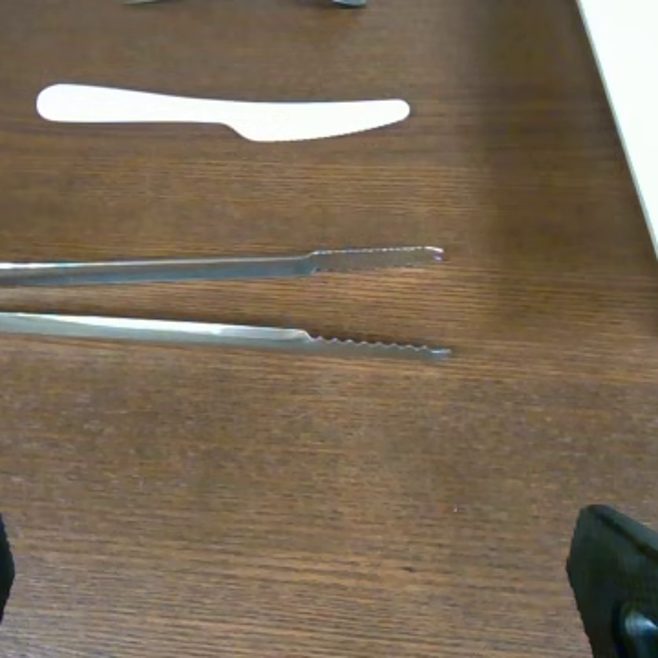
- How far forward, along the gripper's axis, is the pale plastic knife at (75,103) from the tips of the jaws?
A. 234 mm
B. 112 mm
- A
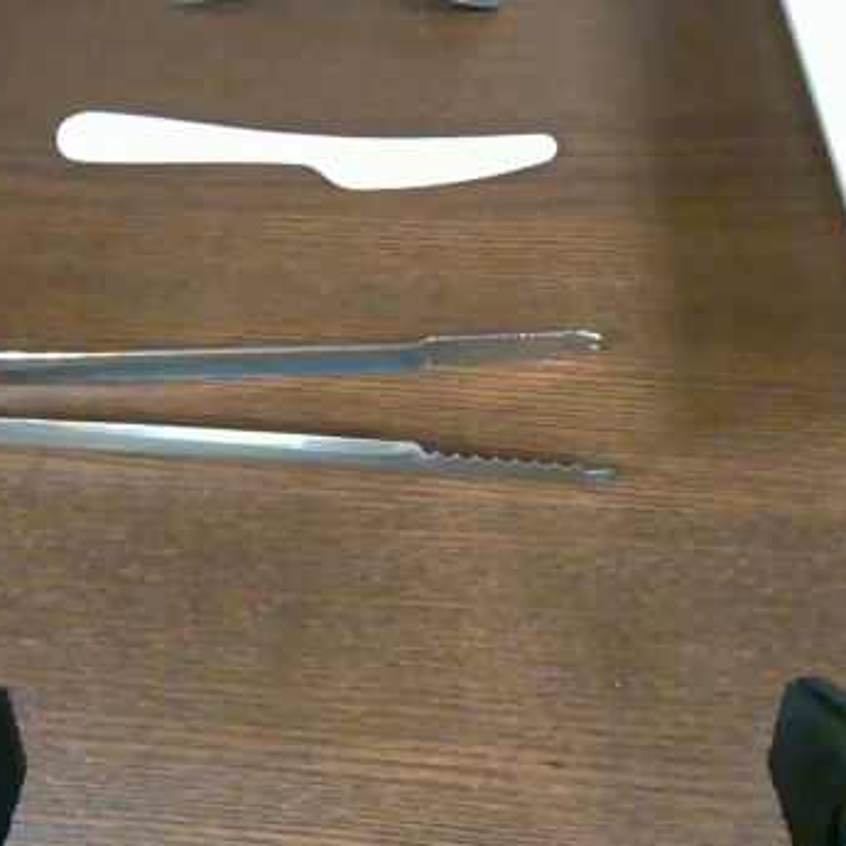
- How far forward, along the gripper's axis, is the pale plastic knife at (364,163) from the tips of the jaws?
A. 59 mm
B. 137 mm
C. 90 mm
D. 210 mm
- D
